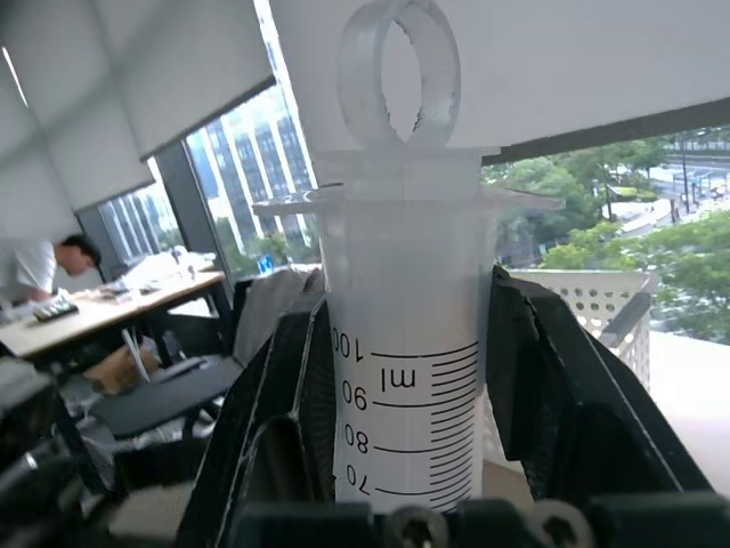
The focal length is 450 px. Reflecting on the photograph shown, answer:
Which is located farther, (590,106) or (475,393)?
(590,106)

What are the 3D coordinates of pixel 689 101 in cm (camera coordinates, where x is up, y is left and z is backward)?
(21.1, -40.0, -53.9)

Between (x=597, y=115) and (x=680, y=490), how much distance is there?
26.29 inches

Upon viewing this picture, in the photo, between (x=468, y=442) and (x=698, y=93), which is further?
(x=698, y=93)

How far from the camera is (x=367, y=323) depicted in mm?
88

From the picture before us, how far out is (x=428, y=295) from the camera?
0.279 feet

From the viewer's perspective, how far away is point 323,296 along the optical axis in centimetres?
9.5

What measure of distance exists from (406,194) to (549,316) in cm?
3.3

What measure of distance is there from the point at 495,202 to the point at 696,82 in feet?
2.028

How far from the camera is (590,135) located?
0.637 metres

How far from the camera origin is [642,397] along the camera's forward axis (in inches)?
3.31

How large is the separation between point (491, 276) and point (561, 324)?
0.067 feet

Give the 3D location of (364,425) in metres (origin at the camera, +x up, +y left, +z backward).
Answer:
(-0.031, -0.001, -0.094)

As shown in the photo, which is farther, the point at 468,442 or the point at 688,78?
the point at 688,78

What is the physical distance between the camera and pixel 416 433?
3.68 inches

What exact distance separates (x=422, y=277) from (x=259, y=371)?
0.034 m

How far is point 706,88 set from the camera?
1.719 ft

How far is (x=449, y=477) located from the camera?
0.323 ft

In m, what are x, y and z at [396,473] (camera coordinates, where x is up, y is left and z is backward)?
(-0.042, -0.008, -0.096)

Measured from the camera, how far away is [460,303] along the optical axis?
0.088m
